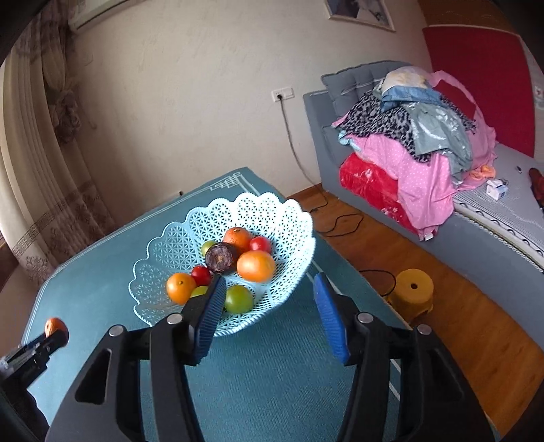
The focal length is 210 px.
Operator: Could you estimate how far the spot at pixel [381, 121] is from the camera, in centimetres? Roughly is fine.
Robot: 99 centimetres from the camera.
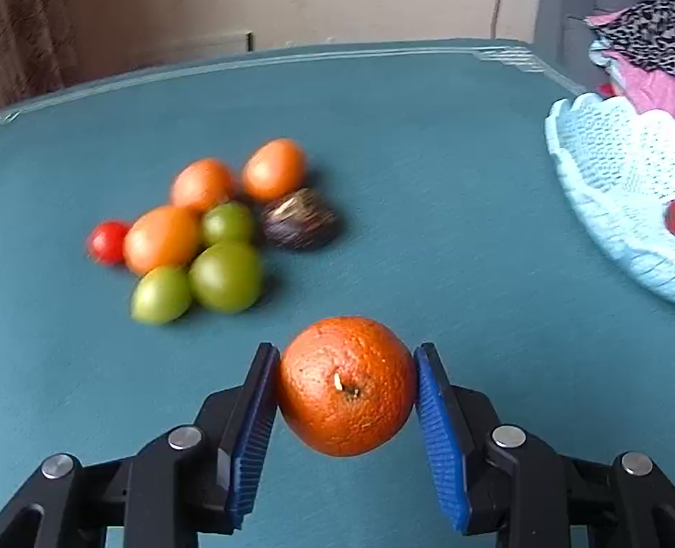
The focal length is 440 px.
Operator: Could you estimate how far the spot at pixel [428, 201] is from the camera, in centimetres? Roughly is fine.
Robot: 28 centimetres from the camera.
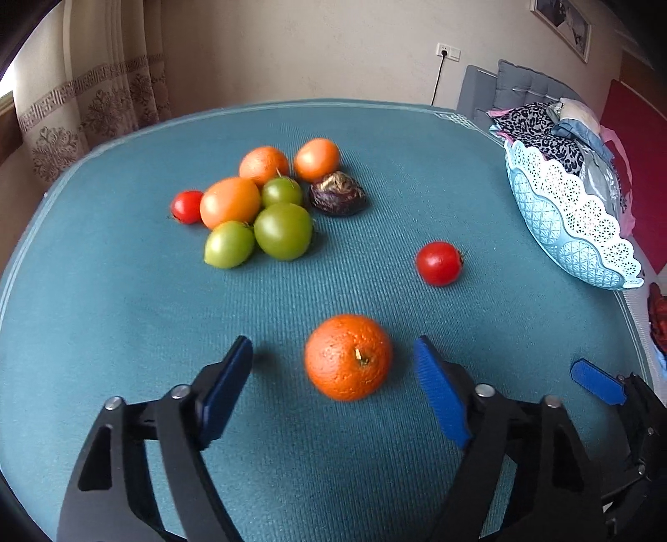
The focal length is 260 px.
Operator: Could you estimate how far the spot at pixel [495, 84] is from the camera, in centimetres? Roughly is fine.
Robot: 103 centimetres from the camera.
